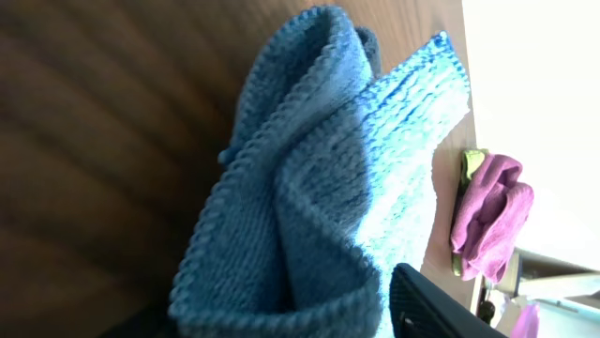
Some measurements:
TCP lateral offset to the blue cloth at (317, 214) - Right 5 millimeters.
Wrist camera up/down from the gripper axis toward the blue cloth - Up.
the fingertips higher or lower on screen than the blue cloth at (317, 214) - Lower.
